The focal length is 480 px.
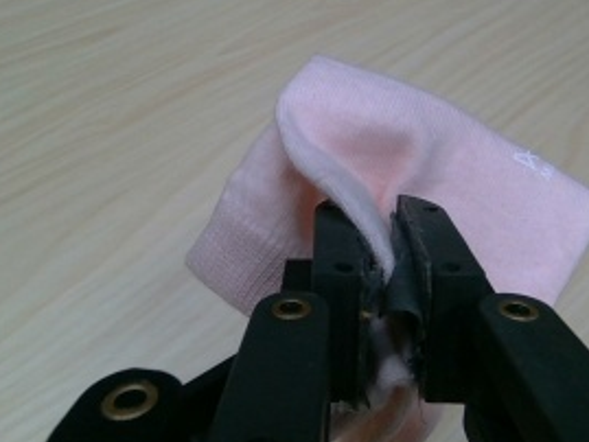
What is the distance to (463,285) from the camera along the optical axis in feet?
0.243

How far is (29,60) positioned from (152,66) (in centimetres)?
7.0

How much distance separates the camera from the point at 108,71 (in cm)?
27.8

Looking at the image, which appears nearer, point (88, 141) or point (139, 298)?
point (139, 298)

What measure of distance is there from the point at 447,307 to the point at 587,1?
0.341 m

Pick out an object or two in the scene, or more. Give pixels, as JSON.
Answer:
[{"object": "pink sock", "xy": [441, 169]}]

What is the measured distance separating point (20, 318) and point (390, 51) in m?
0.237

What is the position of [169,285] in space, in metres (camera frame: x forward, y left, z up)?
(0.210, 0.053, -0.028)

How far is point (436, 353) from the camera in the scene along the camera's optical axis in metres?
0.076

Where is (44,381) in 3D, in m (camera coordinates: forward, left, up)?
(0.191, 0.095, -0.062)

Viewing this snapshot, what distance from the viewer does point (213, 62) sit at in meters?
0.280

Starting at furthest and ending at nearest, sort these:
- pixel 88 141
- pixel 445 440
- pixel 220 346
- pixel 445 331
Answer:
pixel 88 141 > pixel 220 346 > pixel 445 440 > pixel 445 331

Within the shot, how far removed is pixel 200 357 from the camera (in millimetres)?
193

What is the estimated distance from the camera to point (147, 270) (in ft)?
0.701

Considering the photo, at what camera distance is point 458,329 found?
0.075m

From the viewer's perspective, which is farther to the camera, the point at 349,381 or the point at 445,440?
the point at 445,440

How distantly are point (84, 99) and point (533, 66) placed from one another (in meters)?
0.261

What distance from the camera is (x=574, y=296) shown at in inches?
7.91
